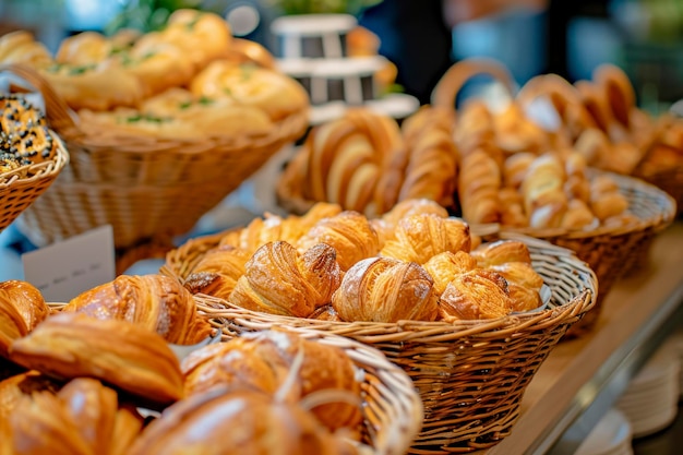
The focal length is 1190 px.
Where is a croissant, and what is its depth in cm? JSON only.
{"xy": [276, 371], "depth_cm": 77.2}
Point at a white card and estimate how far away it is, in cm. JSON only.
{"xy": [72, 264], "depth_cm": 114.2}
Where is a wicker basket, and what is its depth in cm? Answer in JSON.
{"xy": [614, 239], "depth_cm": 126.2}
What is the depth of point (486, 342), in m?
0.919
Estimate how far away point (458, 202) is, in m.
1.414
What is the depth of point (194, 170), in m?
1.359
